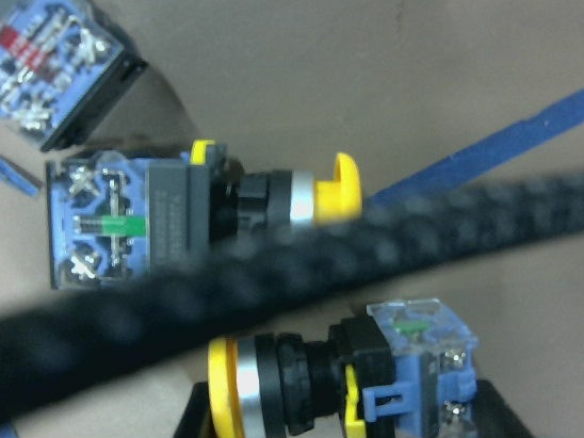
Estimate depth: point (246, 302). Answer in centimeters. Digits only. 13.1
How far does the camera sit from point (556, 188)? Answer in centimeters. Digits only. 16.2
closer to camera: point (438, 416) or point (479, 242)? point (438, 416)
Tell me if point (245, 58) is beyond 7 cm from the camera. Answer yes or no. Yes.
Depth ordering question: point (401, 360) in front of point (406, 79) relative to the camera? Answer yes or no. Yes.
